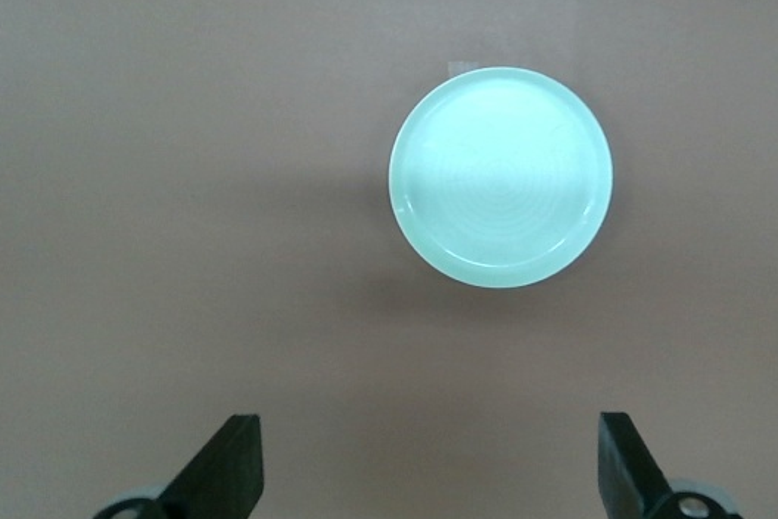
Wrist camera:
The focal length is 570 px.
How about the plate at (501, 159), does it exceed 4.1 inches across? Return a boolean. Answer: True
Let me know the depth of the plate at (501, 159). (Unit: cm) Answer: I'd estimate 48.3 centimetres.
